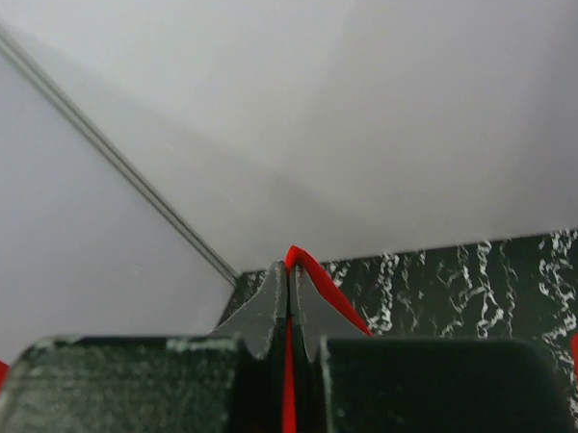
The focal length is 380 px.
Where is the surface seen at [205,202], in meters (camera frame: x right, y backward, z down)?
(-0.223, -1.015, -0.037)

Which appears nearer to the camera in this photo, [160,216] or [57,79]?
[57,79]

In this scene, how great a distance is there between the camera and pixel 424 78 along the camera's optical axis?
23.75 inches

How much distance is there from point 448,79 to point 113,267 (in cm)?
84.1

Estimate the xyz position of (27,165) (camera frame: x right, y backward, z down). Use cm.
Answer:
(-57.2, -82.3, -11.1)

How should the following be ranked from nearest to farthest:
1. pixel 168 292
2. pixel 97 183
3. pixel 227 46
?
pixel 227 46, pixel 97 183, pixel 168 292

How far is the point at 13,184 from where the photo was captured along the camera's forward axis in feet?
2.62

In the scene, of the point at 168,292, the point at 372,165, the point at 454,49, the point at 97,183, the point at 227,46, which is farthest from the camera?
the point at 168,292

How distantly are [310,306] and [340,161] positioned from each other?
27.52 inches

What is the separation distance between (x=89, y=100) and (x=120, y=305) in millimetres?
494

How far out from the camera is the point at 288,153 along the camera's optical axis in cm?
80.3

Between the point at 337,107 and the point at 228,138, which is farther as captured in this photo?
the point at 228,138

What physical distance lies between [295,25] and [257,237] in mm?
587

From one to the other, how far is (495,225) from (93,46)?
2.945ft

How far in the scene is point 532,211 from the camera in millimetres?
725

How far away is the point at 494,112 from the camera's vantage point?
60.7 centimetres

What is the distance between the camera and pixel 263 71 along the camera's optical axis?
685 millimetres

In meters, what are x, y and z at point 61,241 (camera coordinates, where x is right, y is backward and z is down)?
(-0.515, -0.849, 0.058)

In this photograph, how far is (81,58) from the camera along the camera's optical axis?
31.03 inches

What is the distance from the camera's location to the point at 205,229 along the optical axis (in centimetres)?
110.6

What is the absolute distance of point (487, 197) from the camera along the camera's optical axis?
732 millimetres

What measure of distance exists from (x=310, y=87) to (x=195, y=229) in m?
0.61

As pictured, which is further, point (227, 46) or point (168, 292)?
point (168, 292)
